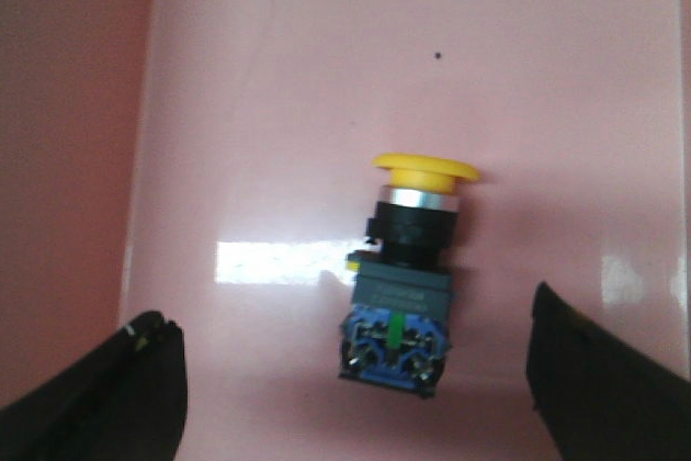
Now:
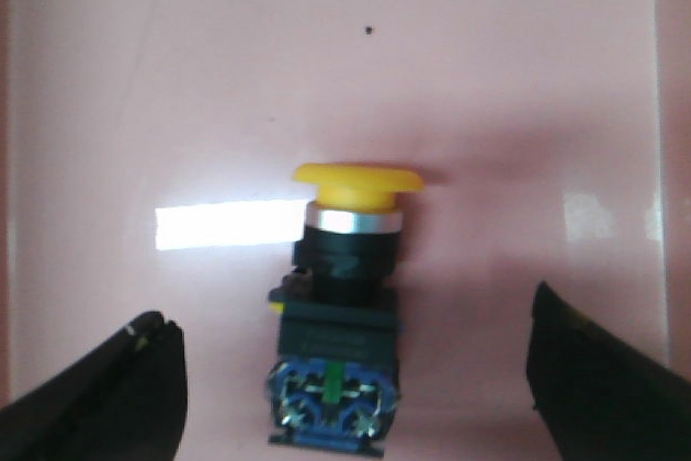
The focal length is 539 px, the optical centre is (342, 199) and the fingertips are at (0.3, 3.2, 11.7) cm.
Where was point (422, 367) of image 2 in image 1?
[468, 339]
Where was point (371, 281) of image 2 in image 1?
[431, 252]
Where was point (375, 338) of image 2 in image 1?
[433, 296]
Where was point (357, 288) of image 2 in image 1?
[419, 257]
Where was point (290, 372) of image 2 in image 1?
[360, 319]
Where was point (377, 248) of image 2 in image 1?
[438, 222]
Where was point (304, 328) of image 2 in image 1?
[374, 284]
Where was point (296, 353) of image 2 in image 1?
[366, 304]
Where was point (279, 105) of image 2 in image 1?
[360, 112]
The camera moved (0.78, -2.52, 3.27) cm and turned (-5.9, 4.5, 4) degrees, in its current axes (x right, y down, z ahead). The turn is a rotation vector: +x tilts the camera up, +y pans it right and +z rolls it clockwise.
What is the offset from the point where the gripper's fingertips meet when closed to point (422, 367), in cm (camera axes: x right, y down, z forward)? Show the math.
Same point in image 1: (468, 339)
Lens distortion: small
Corrected for the turn = (468, 339) rotated by (5.9, -4.5, -4) degrees = (429, 272)
Parallax in y = 272 - 367 = -95 px
Pixels from centre = 272 - 199 = 73 px
Depth = (focal length * move down - pixels from centre * move ahead) / parallax = (539 * (-2.52) - 73 * 3.27) / (-95) = (-1358.28 - 238.71) / (-95) = -1596.99 / (-95) = 16.8 cm
Right of the camera = (x - centre x) * depth / focal length = (422 - 342) * 16.8 / 539 = 2.5 cm
Down from the camera = (y - centre y) * depth / focal length = (367 - 199) * 16.8 / 539 = 5.2 cm
Offset = (right, down, depth) - fingertips = (2.5, 5.2, 16.8) - (0.3, 3.2, 11.7) = (2.2, 2.0, 5.1) cm
Between the fingers? no
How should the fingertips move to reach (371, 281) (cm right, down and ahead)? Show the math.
Same point in image 1: (431, 252)
Lens distortion: small
Corrected for the turn = (431, 252) rotated by (5.9, -4.5, -4) degrees = (389, 191)
Parallax in y = 191 - 281 = -90 px
Pixels from centre = 191 - 199 = -8 px
Depth = (focal length * move down - pixels from centre * move ahead) / parallax = (539 * (-2.52) - (-8) * 3.27) / (-90) = (-1358.28 - (-26.16)) / (-90) = -1332.12 / (-90) = 14.8 cm
Right of the camera = (x - centre x) * depth / focal length = (371 - 342) * 14.8 / 539 = 0.8 cm
Down from the camera = (y - centre y) * depth / focal length = (281 - 199) * 14.8 / 539 = 2.3 cm
Offset = (right, down, depth) - fingertips = (0.8, 2.3, 14.8) - (0.3, 3.2, 11.7) = (0.5, -0.9, 3.1) cm
Between the fingers? no
